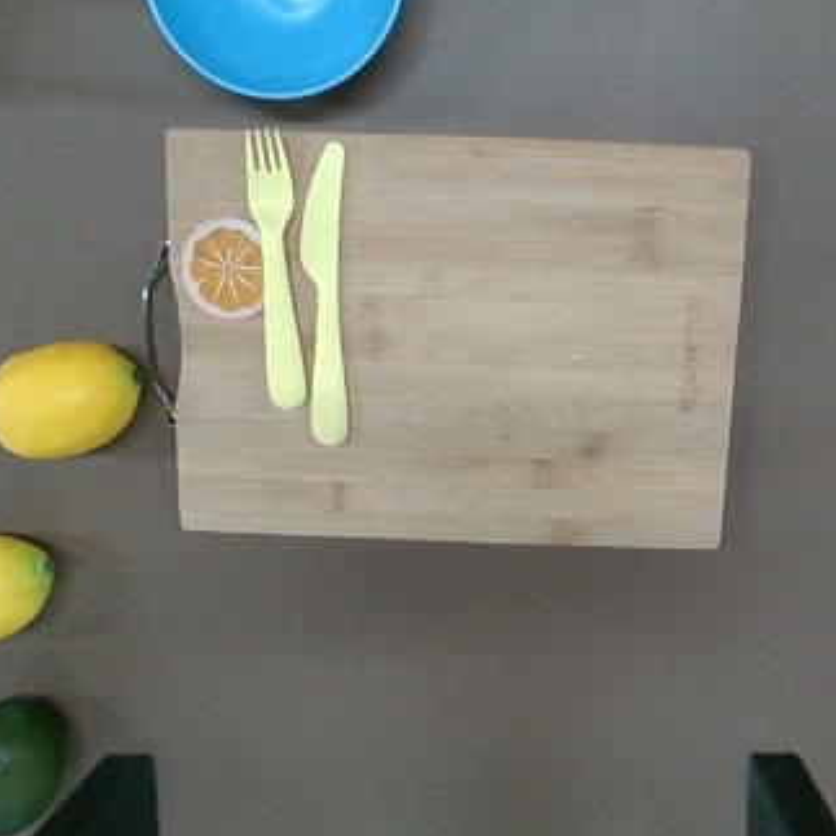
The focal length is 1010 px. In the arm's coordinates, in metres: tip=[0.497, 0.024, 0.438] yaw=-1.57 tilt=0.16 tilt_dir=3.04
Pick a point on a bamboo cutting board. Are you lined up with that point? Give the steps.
Bamboo cutting board: pixel (542, 288)
Where the gripper would land: (511, 322)
Error right in the image ≈ 0.017 m
Error up in the image ≈ 0.019 m
Image right, in the arm's axes = (cos(yaw), sin(yaw)) = (cos(-1.57), sin(-1.57)) = (0.001, -1.000)
Image up, in the arm's axes = (-sin(yaw), cos(yaw)) = (1.000, 0.001)
Move = error right × image right + error up × image up = 0.017 × (0.001, -1.000) + 0.019 × (1.000, 0.001) = (0.019, -0.017) m
Target = tip + move = (0.497, 0.024) + (0.019, -0.017) = (0.516, 0.007) m
Distance to move = √(0.019² + (-0.017)²) = 0.025 m
Lined up (within 0.02 m)? 0.025 ≥ 0.02, so no
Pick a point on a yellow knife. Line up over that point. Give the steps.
Yellow knife: pixel (322, 216)
Where the gripper would land: (511, 322)
Error right in the image ≈ -0.107 m
Error up in the image ≈ 0.063 m
Image right, in the arm's axes = (cos(yaw), sin(yaw)) = (cos(-1.57), sin(-1.57)) = (0.001, -1.000)
Image up, in the arm's axes = (-sin(yaw), cos(yaw)) = (1.000, 0.001)
Move = error right × image right + error up × image up = -0.107 × (0.001, -1.000) + 0.063 × (1.000, 0.001) = (0.063, 0.107) m
Target = tip + move = (0.497, 0.024) + (0.063, 0.107) = (0.560, 0.131) m
Distance to move = √(0.063² + 0.107²) = 0.124 m
Lined up to begin with (within 0.02 m)? 0.124 ≥ 0.02, so no
